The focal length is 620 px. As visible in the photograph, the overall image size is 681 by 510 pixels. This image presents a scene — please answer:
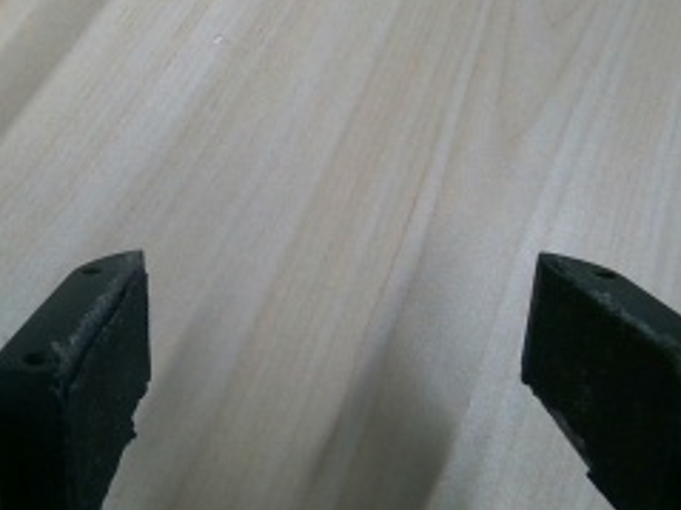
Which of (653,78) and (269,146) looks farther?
(653,78)

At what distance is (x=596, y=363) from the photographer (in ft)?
0.281

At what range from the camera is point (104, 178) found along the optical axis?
0.128m

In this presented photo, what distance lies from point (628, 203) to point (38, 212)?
13.3cm

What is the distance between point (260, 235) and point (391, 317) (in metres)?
0.032

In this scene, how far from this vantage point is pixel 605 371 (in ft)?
0.275

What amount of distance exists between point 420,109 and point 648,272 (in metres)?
0.064

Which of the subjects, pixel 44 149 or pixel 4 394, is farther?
pixel 44 149

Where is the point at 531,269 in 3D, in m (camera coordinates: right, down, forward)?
(0.042, 0.003, 0.141)

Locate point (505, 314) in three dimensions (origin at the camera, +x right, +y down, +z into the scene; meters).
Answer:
(0.035, 0.013, 0.136)

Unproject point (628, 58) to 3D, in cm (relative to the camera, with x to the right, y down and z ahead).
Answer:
(7.4, -5.1, 16.8)

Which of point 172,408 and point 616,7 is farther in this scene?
point 616,7

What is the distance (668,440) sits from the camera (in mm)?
73

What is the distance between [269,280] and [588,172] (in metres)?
0.081

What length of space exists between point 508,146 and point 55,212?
10.4 cm

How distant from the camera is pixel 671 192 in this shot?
155 millimetres

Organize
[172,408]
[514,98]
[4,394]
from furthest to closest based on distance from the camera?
[514,98], [172,408], [4,394]

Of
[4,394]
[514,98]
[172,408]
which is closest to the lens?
[4,394]

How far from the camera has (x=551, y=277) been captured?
9.6 centimetres

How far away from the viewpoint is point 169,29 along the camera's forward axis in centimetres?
14.4

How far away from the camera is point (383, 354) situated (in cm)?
12.7

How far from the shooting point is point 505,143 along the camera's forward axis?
0.495 feet
